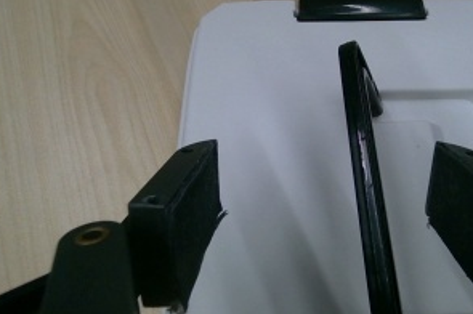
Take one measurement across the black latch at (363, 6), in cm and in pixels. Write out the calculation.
Actual size ≈ 6.7 cm
Opposite edges: (297, 8), (423, 6)
Size in the image = √((423 − 297)² + (8 − 6)²) = 126 px
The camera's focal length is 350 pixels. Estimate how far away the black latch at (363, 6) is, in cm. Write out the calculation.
Depth = focal length × actual size / size in the image = 350 × 6.7 / 126 = 18.6 cm
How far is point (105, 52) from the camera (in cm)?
20.6
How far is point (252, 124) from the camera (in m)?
0.16
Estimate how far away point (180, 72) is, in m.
0.20
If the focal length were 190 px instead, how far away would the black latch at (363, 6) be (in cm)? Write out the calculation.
Depth = focal length × actual size / size in the image = 190 × 6.7 / 126 = 10.1 cm
